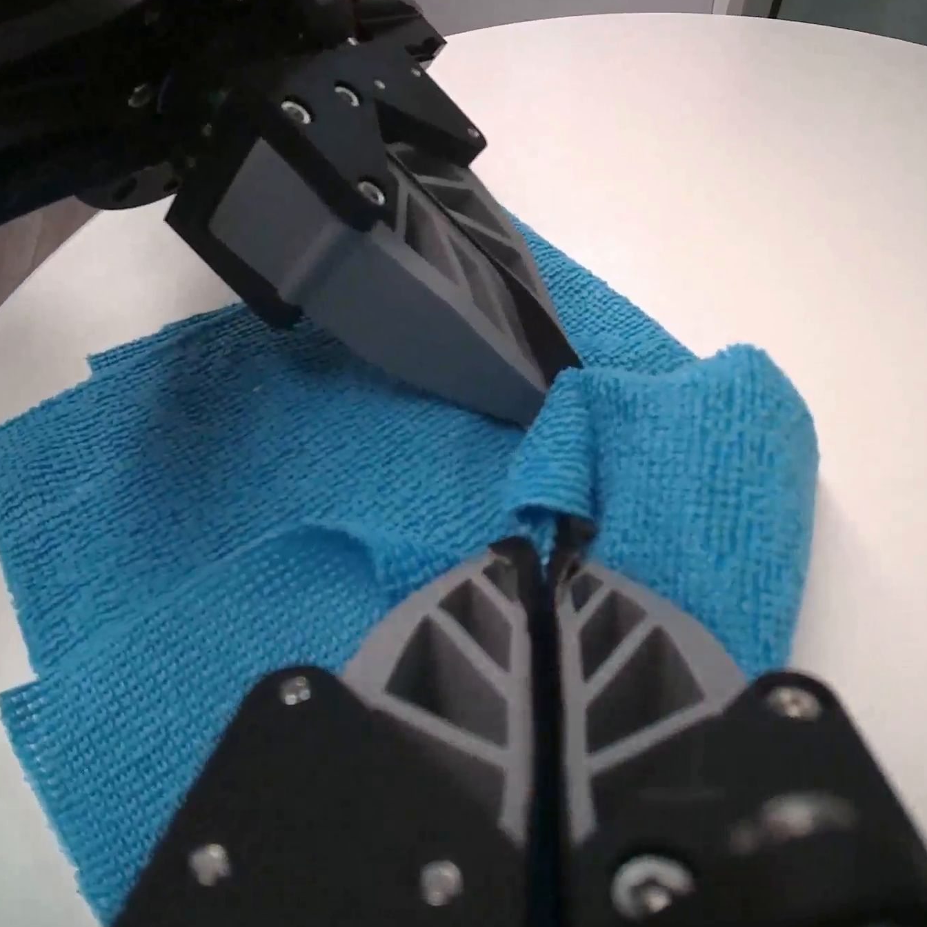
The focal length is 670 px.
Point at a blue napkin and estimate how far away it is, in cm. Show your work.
Position in the image: (208, 520)
Endpoints: (32, 665), (784, 376)
Span in pixels = √((784 - 32)² + (665 - 376)²) = 806 px
Physical span ≈ 13.9 cm
Depth = focal length · physical span / span in pixels = 670 · 13.9 / 806 = 11.6 cm
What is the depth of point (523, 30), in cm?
38.8
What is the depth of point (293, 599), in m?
0.10
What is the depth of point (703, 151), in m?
0.28
